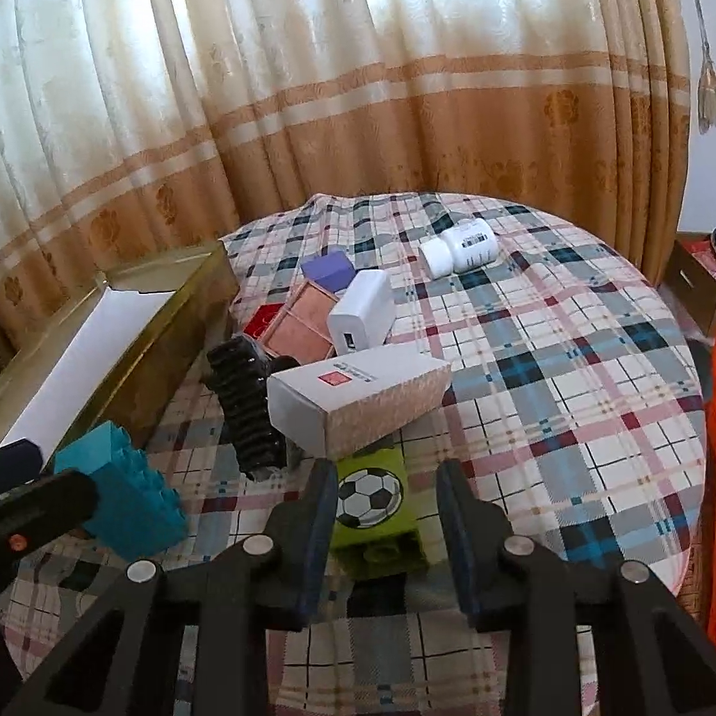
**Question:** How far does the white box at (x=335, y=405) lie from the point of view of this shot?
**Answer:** 5.6 inches

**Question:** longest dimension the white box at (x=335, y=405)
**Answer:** 3.4 inches

